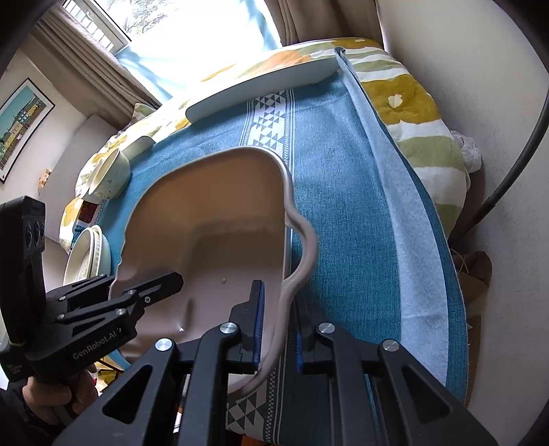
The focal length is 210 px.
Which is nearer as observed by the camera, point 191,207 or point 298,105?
point 191,207

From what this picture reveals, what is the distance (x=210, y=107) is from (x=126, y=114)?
1.675m

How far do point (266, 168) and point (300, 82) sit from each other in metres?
0.208

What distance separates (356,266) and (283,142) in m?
0.144

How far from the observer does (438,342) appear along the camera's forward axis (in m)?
0.070

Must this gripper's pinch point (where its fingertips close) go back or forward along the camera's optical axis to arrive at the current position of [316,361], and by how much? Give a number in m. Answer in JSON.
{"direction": "back", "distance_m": 0.065}

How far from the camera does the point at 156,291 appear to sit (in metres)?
0.136

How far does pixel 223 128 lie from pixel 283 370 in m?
0.293

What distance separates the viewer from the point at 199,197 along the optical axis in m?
0.165

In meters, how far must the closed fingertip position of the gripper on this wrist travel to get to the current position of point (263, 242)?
0.044

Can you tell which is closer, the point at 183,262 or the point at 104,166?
the point at 183,262

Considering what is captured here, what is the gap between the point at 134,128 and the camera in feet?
3.513

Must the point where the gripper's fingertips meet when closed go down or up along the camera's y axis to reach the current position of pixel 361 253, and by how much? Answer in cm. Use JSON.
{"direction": "up", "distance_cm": 2.3}

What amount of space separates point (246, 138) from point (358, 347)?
9.28 inches

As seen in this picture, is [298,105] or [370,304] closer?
[370,304]

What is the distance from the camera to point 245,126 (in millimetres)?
247

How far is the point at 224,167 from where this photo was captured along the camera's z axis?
139mm

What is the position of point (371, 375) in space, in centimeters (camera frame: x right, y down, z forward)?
(3.8, 5.6, 6.3)

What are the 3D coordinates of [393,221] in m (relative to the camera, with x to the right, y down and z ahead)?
(0.083, -0.009, 0.130)

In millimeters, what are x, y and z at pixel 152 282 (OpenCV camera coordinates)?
(-93, 37, 139)

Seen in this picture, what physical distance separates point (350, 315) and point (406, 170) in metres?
0.093

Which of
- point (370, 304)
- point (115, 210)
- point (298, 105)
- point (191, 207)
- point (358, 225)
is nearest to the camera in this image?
point (370, 304)

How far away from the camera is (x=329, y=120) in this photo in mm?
193

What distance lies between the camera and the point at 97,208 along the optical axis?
15.24 inches

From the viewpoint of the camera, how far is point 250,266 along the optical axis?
0.157 meters

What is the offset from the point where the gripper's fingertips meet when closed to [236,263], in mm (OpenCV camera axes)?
(-31, -13, 33)

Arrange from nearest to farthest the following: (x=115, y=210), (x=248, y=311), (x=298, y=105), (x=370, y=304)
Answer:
(x=248, y=311) → (x=370, y=304) → (x=298, y=105) → (x=115, y=210)
